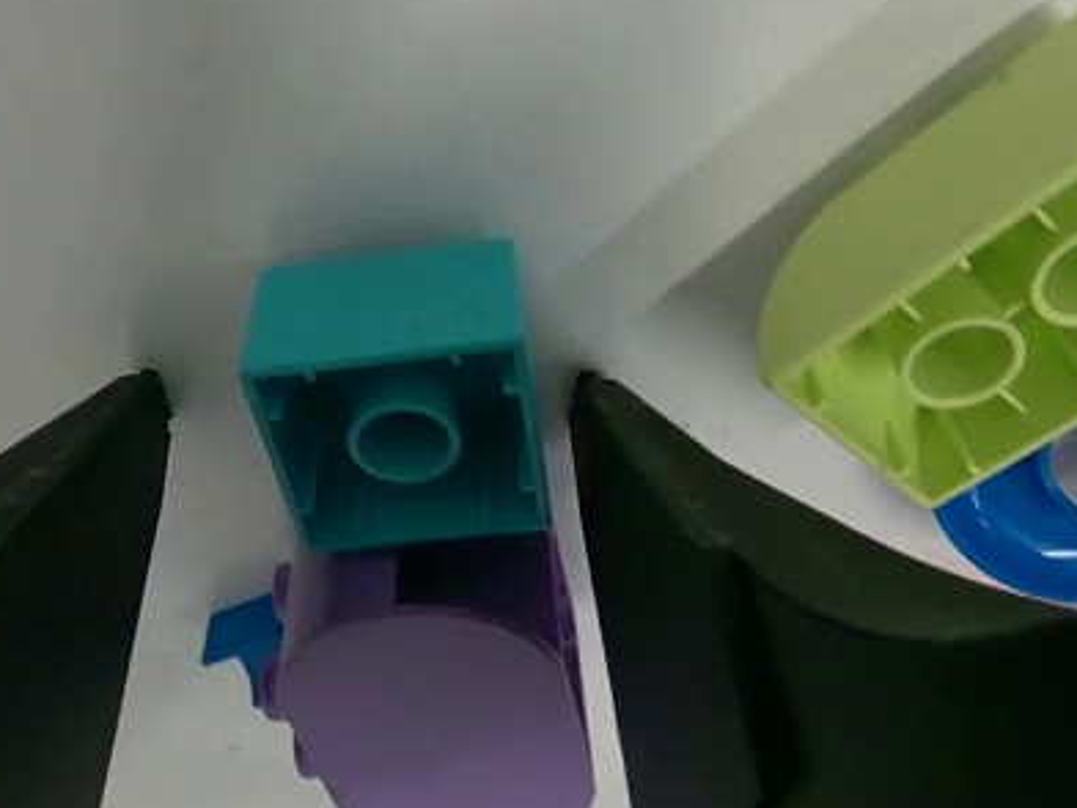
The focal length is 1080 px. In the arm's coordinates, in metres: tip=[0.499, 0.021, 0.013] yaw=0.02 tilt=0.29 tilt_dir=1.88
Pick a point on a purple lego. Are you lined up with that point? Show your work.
Purple lego: pixel (424, 680)
Going straight down, the gripper lands at: (365, 400)
Offset right in the picture: about 0.010 m
Offset up in the picture: about -0.020 m
Picture right, in the arm's axes = (cos(yaw), sin(yaw)) = (cos(0.02), sin(0.02)) = (1.000, 0.020)
Picture up, in the arm's axes = (-sin(yaw), cos(yaw)) = (-0.020, 1.000)
Move = offset right * picture right + offset up * picture up = 0.010 * (1.000, 0.020) + (-0.020) * (-0.020, 1.000) = (0.010, -0.020) m
New position = tip + move = (0.499, 0.021) + (0.010, -0.020) = (0.509, 0.001) m
Length of the move = sqrt(0.010^2 + (-0.020)^2) = 0.022 m
Lined up (within 0.02 m)? 0.022 >= 0.02, so no
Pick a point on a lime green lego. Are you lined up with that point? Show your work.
Lime green lego: pixel (1067, 237)
Going straight down, the gripper lands at: (365, 400)
Offset right in the picture: about 0.074 m
Offset up in the picture: about 0.041 m
Picture right, in the arm's axes = (cos(yaw), sin(yaw)) = (cos(0.02), sin(0.02)) = (1.000, 0.020)
Picture up, in the arm's axes = (-sin(yaw), cos(yaw)) = (-0.020, 1.000)
Move = offset right * picture right + offset up * picture up = 0.074 * (1.000, 0.020) + 0.041 * (-0.020, 1.000) = (0.073, 0.042) m
New position = tip + move = (0.499, 0.021) + (0.073, 0.042) = (0.572, 0.063) m
Length of the move = sqrt(0.073^2 + 0.042^2) = 0.084 m
Lined up (within 0.02 m)? 0.084 >= 0.02, so no
